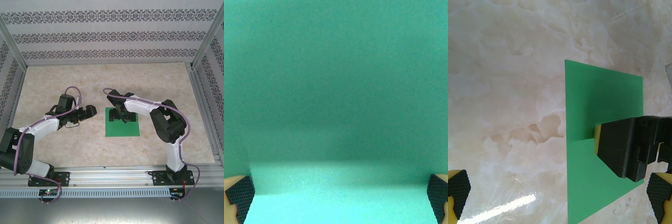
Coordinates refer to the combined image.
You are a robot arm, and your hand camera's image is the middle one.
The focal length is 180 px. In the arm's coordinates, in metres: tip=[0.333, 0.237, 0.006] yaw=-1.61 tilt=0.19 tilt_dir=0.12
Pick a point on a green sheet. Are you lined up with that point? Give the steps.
Green sheet: at (339, 93)
Spot straight below the gripper: (340, 183)
Gap right in the picture ≈ -0.001 m
Gap up in the picture ≈ 0.046 m
Picture right, in the arm's axes = (cos(yaw), sin(yaw)) = (cos(-1.61), sin(-1.61)) = (-0.039, -0.999)
Picture up, in the arm's axes = (-sin(yaw), cos(yaw)) = (0.999, -0.039)
Move = gap right × picture right + gap up × picture up = -0.001 × (-0.039, -0.999) + 0.046 × (0.999, -0.039) = (0.046, -0.001) m
New position = tip + move = (0.333, 0.237) + (0.046, -0.001) = (0.379, 0.236) m
Length of the move = √(0.046² + (-0.001)²) = 0.046 m
Lined up (within 0.02 m)? 0.046 ≥ 0.02, so no
